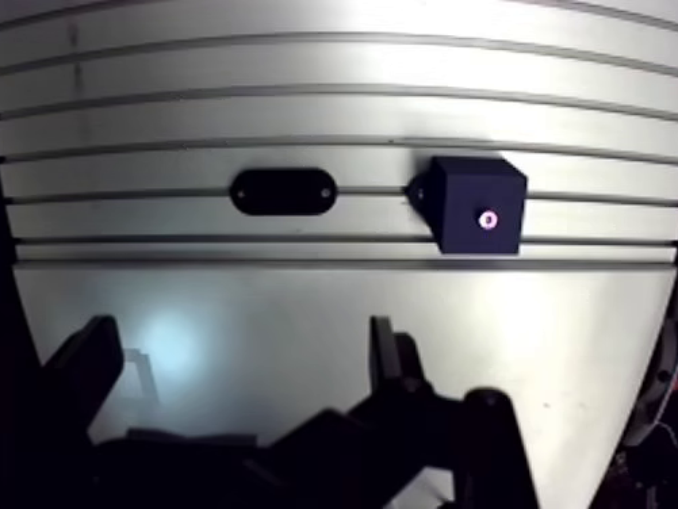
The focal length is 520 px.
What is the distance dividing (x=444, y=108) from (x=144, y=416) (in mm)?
516

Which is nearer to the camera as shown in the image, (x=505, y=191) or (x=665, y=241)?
(x=505, y=191)

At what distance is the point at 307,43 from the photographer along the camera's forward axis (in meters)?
0.452

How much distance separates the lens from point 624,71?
0.452m

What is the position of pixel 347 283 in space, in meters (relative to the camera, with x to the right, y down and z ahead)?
(0.008, 0.030, 0.542)

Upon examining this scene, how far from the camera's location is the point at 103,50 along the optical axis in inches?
17.78

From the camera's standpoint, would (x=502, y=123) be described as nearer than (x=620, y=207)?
Yes

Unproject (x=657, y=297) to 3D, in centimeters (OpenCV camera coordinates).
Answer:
(38.6, 4.9, 54.3)

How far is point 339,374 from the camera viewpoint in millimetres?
590

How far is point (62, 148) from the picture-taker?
19.26 inches

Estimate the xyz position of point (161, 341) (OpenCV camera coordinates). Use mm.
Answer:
(-205, 100, 570)

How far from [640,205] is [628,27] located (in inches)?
7.81

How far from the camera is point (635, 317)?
1.819ft

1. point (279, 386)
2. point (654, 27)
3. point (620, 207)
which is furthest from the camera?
point (279, 386)

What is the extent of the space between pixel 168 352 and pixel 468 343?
0.347 metres

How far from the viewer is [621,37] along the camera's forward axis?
0.439 m

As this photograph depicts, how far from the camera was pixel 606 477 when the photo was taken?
1.828 m

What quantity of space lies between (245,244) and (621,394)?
20.35 inches

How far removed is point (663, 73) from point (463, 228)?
29.6 cm

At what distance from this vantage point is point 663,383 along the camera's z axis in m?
0.575

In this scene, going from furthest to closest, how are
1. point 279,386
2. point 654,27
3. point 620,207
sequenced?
point 279,386, point 620,207, point 654,27

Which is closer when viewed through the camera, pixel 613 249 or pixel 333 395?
pixel 613 249

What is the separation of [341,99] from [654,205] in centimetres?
37.1
